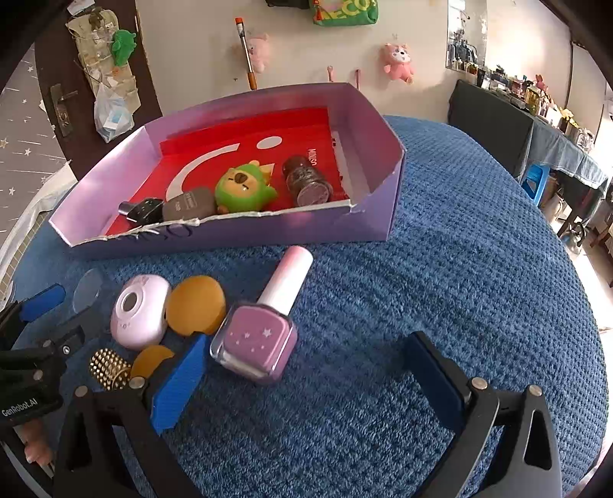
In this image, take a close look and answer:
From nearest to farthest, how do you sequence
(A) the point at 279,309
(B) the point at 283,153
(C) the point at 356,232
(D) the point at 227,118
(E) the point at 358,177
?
(A) the point at 279,309, (C) the point at 356,232, (E) the point at 358,177, (B) the point at 283,153, (D) the point at 227,118

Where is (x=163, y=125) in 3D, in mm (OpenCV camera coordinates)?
(-219, -215, 261)

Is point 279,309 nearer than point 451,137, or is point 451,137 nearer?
point 279,309

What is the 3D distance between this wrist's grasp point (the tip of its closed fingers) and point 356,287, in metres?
0.037

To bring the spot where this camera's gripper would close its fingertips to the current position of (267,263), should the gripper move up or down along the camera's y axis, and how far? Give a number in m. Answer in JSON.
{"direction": "up", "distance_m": 0.038}

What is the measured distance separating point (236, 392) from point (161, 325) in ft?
0.195

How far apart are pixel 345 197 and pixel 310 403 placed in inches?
5.93

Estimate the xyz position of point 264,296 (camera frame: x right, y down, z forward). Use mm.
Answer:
(-22, 16, 119)

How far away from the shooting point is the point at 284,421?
94 millimetres

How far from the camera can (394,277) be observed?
0.136 metres

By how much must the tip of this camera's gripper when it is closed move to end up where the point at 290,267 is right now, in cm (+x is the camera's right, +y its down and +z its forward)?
(-1.0, -3.6, 0.1)

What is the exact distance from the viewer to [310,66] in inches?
36.34

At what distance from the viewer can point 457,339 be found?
108 millimetres

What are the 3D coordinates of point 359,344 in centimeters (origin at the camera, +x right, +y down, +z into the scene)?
(2.7, 4.0, 11.5)

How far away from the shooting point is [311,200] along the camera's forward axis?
0.167 meters

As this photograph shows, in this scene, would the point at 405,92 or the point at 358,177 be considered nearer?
the point at 358,177

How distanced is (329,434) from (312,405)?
0.017 m

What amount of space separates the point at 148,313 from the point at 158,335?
1.4 cm

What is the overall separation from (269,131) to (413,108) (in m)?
1.302

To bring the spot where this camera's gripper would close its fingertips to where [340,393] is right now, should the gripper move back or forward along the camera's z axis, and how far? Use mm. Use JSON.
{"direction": "back", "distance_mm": 29}

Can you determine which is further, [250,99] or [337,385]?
[250,99]

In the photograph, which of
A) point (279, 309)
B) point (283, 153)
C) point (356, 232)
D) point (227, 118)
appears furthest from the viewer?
point (227, 118)

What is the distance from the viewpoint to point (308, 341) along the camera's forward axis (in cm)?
11.8

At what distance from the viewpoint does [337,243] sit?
0.157 metres

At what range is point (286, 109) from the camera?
0.261m

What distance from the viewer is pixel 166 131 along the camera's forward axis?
270 millimetres

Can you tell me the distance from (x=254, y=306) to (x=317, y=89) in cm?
28.0
